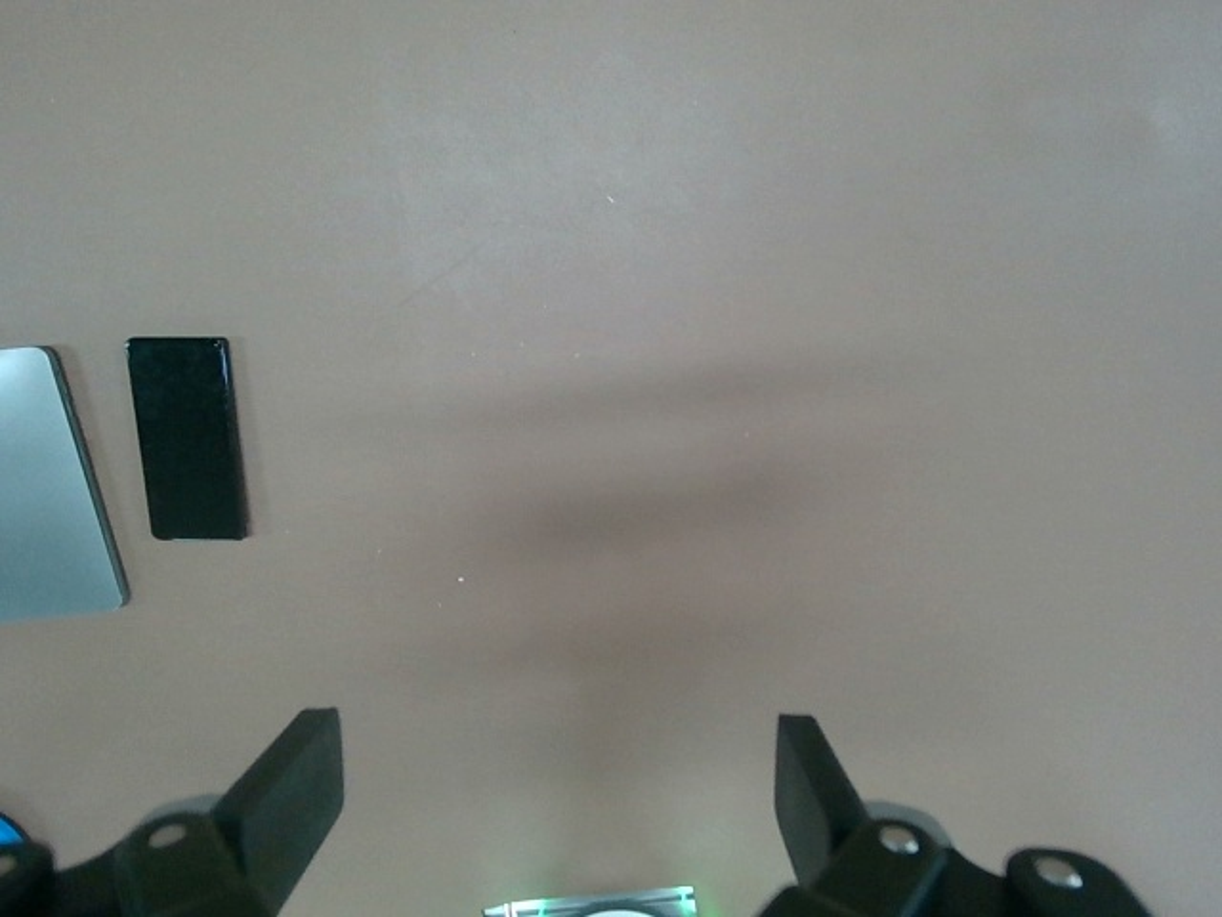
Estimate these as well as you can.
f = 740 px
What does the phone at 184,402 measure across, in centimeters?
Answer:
That'd be about 7.6 centimeters.
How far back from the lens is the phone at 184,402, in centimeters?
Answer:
Its depth is about 55.5 centimeters.
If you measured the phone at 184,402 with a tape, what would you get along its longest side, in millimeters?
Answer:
I'd put the phone at 184,402 at 155 millimeters.
